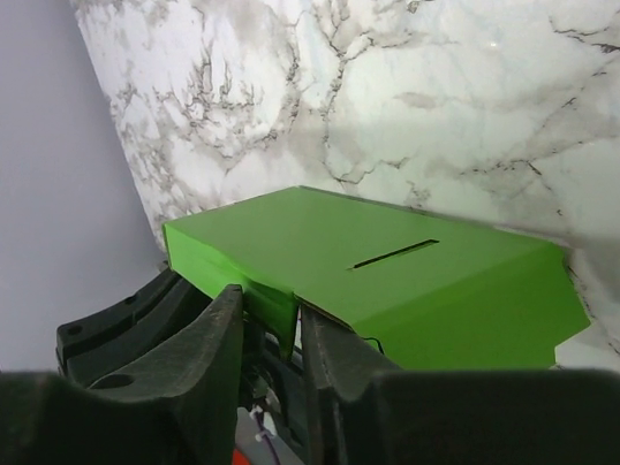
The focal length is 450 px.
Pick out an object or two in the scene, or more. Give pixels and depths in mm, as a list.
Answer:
- box (380, 273): 136 mm

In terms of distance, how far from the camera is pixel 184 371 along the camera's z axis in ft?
0.26

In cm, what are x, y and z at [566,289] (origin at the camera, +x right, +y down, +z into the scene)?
(7.9, 1.8, 14.2)

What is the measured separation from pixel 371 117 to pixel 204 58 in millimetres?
164

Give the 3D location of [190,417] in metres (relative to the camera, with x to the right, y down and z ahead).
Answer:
(-0.019, 0.030, 0.072)

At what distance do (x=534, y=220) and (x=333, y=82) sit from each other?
4.13 inches

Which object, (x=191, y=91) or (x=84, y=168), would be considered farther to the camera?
(x=84, y=168)

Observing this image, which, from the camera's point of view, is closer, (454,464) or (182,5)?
(454,464)

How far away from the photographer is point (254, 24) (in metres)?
0.24

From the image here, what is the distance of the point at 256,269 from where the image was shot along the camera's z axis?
0.15m

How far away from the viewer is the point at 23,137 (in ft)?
1.97

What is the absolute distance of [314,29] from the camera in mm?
201

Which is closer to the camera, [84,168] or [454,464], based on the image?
[454,464]

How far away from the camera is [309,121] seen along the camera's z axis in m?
0.23

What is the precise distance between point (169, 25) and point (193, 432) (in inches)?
13.03

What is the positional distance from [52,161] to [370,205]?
0.58m

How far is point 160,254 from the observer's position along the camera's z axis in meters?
0.73

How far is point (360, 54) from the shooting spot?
184 millimetres
